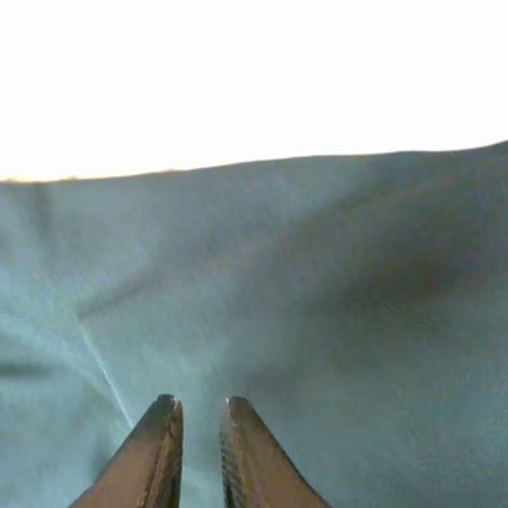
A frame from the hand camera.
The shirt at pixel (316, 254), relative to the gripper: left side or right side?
Right.

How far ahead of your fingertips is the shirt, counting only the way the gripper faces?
76mm.

